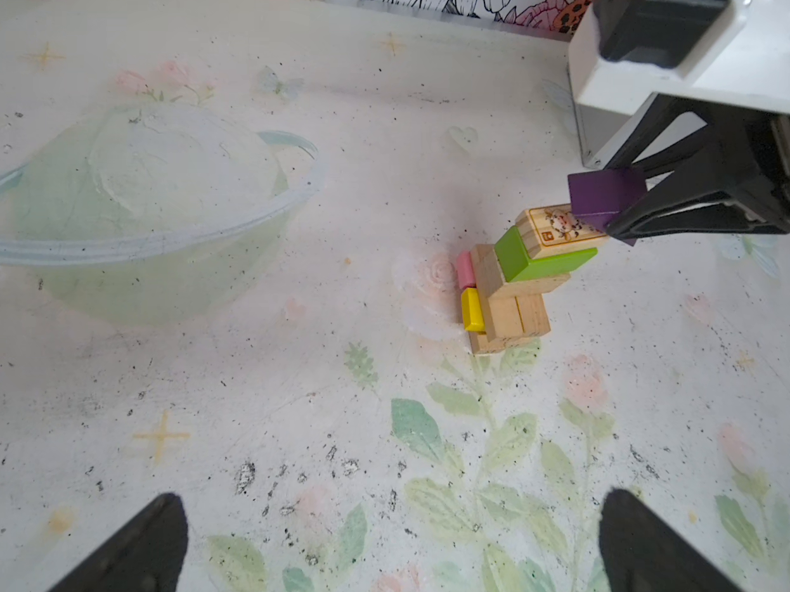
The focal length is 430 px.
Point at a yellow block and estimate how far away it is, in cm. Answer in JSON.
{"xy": [472, 314], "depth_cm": 34.2}
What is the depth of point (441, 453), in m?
0.32
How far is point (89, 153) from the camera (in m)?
0.34
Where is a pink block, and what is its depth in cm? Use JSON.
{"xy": [464, 264], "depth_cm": 36.2}
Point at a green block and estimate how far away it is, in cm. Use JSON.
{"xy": [519, 269], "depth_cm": 29.3}
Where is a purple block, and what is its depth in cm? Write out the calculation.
Location: (608, 190)
Endpoints: (605, 168), (611, 220)
Span in pixels = sqrt((611 - 605)**2 + (220 - 168)**2) = 52 px
True span ~ 3.0 cm
Distance = focal length * true span / span in pixels = 430 * 3.0 / 52 = 24.8 cm
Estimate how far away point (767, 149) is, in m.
0.18
